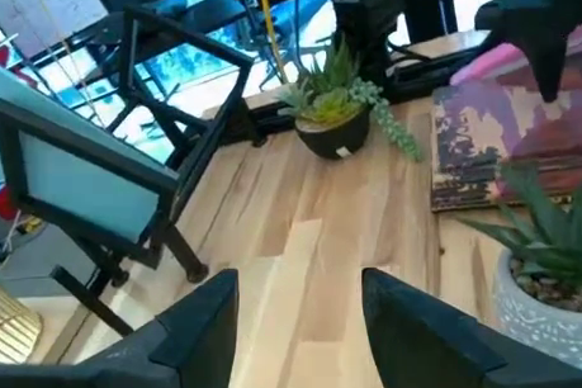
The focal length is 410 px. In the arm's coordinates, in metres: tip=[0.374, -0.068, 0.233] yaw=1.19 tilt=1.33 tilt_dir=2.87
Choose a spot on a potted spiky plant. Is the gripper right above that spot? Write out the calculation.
Potted spiky plant: at (577, 288)
Where the gripper would land: below the image
Error right in the image ≈ 0.140 m
Error up in the image ≈ 0.116 m
Image right, in the arm's axes = (cos(yaw), sin(yaw)) = (cos(1.19), sin(1.19)) = (0.372, 0.928)
Image up, in the arm's axes = (-sin(yaw), cos(yaw)) = (-0.928, 0.372)
Move = error right · image right + error up · image up = 0.140 · (0.372, 0.928) + 0.116 · (-0.928, 0.372) = (-0.056, 0.173) m
New position = tip + move = (0.374, -0.068) + (-0.056, 0.173) = (0.318, 0.105) m
Distance to move = √((-0.056)² + 0.173²) = 0.182 m
Lined up (within 0.02 m)? 0.182 ≥ 0.02, so no
